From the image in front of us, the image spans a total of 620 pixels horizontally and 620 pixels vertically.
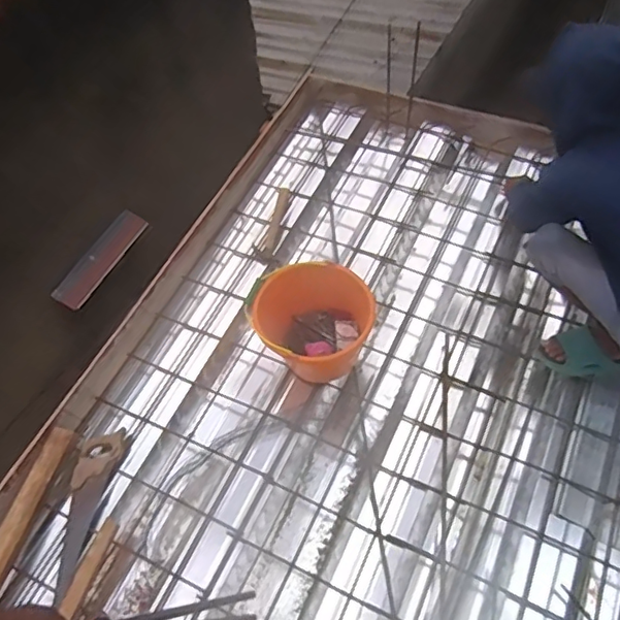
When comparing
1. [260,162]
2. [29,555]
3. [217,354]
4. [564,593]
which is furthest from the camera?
[260,162]

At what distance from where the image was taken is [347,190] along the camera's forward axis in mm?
1916

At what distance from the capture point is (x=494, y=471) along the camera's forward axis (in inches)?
55.96

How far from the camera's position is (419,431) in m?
1.446

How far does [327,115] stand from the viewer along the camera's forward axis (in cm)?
211.1

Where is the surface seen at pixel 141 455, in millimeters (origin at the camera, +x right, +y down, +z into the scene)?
(-430, 372, 1471)

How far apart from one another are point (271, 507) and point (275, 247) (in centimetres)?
78.8

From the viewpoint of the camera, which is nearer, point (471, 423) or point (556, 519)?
point (556, 519)

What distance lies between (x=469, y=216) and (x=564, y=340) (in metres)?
0.554

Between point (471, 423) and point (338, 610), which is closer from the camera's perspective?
point (338, 610)

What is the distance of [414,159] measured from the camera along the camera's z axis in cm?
193.5

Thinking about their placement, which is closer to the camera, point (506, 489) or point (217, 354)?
point (506, 489)

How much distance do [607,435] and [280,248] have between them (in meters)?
1.041

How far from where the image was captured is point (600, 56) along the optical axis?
1.134m

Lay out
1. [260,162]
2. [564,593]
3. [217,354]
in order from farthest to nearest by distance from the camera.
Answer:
[260,162]
[217,354]
[564,593]

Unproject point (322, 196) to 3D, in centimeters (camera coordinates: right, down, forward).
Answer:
(4.1, -37.1, 188.9)

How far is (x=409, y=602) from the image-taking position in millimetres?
1272

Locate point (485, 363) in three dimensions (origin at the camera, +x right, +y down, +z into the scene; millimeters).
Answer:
(487, 149, 1597)

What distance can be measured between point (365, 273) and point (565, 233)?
23.44 inches

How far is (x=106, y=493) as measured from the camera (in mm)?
1406

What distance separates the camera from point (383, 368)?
160.5 centimetres

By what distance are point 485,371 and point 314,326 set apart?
488 millimetres

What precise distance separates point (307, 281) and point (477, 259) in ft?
1.785
